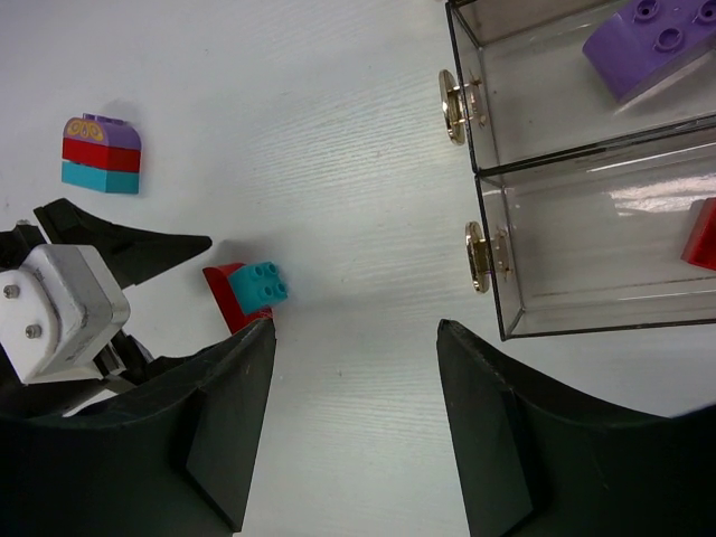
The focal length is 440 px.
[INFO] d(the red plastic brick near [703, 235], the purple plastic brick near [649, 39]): 3.7 in
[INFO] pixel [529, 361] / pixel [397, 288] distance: 3.6 in
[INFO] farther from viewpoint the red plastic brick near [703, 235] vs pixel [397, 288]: pixel [397, 288]
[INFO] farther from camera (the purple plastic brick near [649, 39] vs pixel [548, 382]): the purple plastic brick near [649, 39]
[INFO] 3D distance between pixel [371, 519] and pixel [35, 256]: 11.0 in
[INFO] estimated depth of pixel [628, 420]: 2.5 in
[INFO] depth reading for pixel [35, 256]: 6.7 in
